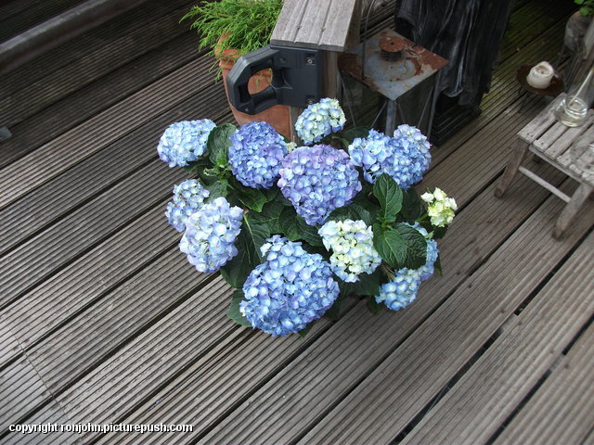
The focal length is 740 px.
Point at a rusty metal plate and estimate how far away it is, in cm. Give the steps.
Pixel: (391, 64)
Endpoints: (339, 61), (445, 65)
Size in the image = √((445 − 339)² + (65 − 61)²) = 106 px
True size ≈ 24.8 cm
Distance from the camera = focal length × true size / size in the image = 740 × 24.8 / 106 = 173.1 cm
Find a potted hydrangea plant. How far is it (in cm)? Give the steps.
Pixel: (305, 215)
Endpoints: (174, 196), (442, 235)
Size in the image = √((442 − 174)² + (235 − 196)²) = 271 px
True size ≈ 52.9 cm
Distance from the camera = focal length × true size / size in the image = 740 × 52.9 / 271 = 144.5 cm
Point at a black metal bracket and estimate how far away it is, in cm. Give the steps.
Pixel: (284, 78)
Endpoints: (227, 88), (321, 69)
Size in the image = √((321 − 227)² + (88 − 69)²) = 96 px
True size ≈ 20.7 cm
Distance from the camera = focal length × true size / size in the image = 740 × 20.7 / 96 = 159.6 cm
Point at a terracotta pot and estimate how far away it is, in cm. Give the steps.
Pixel: (253, 87)
Endpoints: (221, 53), (288, 137)
Size in the image = √((288 − 221)² + (137 − 53)²) = 107 px
True size ≈ 28.3 cm
Distance from the camera = focal length × true size / size in the image = 740 × 28.3 / 107 = 195.7 cm
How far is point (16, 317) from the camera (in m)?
1.89
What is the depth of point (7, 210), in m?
2.07
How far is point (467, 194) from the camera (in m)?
2.04
